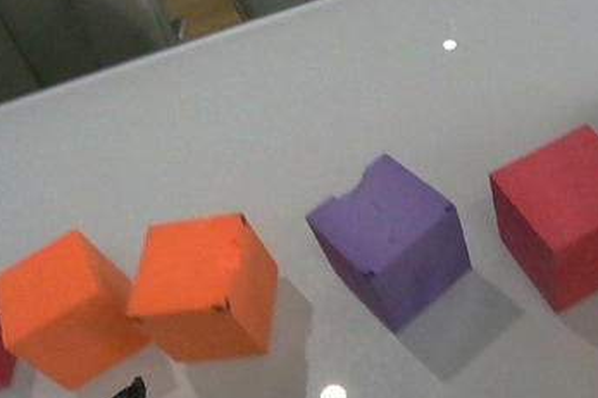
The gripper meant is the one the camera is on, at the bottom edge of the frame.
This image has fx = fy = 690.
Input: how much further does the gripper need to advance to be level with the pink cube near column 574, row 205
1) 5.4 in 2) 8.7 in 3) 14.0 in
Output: 2) 8.7 in
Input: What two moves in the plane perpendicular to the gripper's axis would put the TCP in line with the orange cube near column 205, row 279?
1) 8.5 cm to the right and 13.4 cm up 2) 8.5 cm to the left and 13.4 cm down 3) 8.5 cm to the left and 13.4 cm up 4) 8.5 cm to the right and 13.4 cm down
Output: 2) 8.5 cm to the left and 13.4 cm down
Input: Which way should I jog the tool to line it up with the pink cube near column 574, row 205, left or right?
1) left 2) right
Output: 2) right
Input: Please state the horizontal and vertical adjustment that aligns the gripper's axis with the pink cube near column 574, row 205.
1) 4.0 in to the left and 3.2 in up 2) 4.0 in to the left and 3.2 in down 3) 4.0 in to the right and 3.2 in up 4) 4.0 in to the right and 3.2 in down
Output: 4) 4.0 in to the right and 3.2 in down
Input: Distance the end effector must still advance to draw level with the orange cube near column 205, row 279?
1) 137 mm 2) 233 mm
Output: 2) 233 mm
